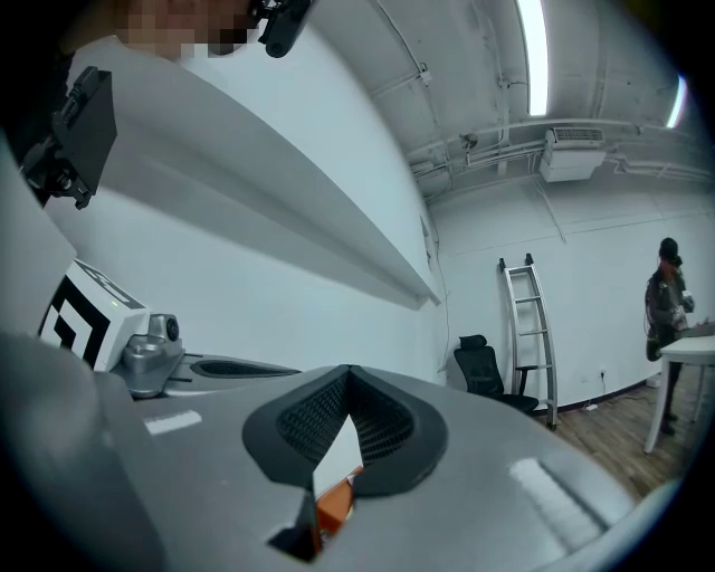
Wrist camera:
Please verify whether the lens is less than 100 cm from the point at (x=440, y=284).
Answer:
no
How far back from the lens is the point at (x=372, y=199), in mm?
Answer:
531 mm
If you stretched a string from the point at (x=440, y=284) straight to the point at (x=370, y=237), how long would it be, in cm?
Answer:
188.8 cm
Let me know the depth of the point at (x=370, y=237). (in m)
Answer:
0.594 m
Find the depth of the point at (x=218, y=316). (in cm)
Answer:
27.1 cm
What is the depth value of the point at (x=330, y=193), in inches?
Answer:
15.4 in
